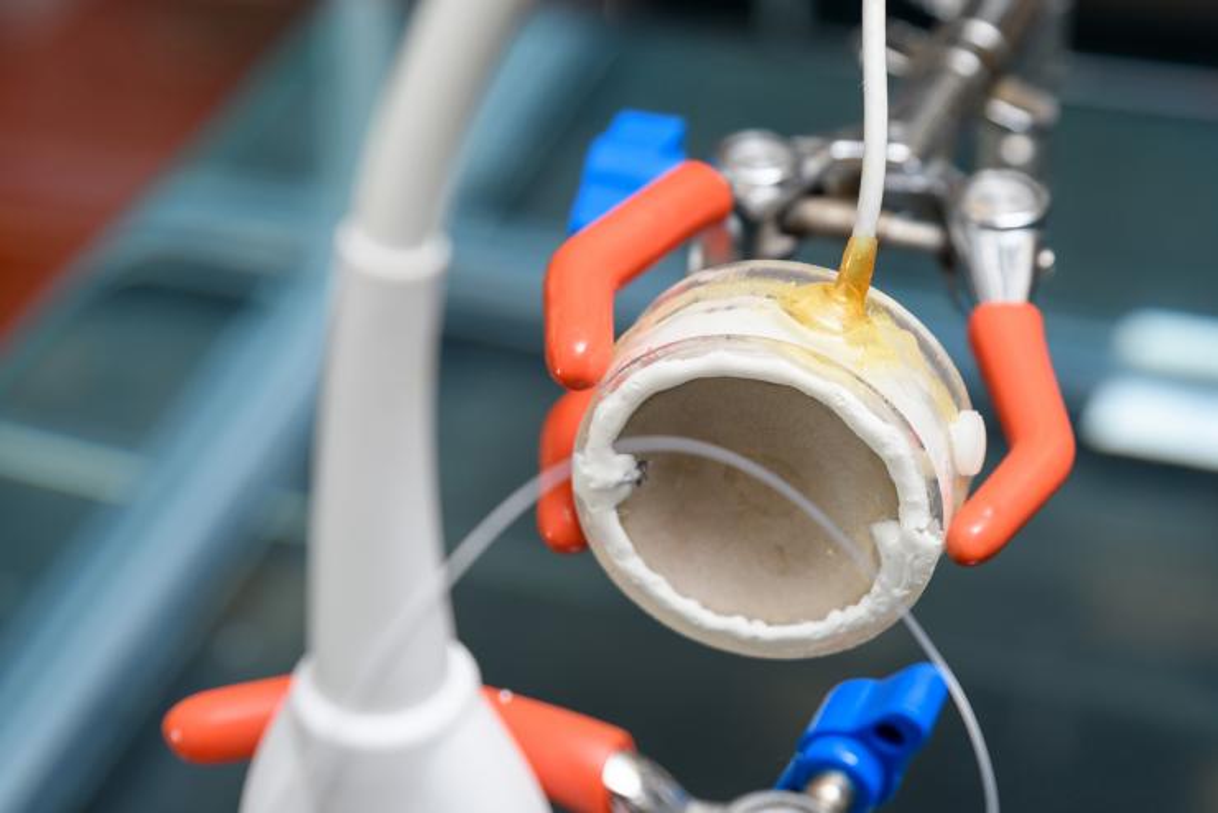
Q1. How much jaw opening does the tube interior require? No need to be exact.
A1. To fit around the tube interior, the fingers should spread 47 millimetres.

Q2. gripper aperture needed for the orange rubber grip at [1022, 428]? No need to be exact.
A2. The true width of the orange rubber grip at [1022, 428] is 12 millimetres.

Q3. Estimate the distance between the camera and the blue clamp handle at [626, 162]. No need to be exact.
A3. Seen from the camera, the blue clamp handle at [626, 162] lies at a depth of 492 millimetres.

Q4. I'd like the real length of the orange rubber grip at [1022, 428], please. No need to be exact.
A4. Measured along its longest side, the orange rubber grip at [1022, 428] is about 42 millimetres.

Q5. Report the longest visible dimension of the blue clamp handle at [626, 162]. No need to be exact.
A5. The longest measurement of the blue clamp handle at [626, 162] is around 29 millimetres.

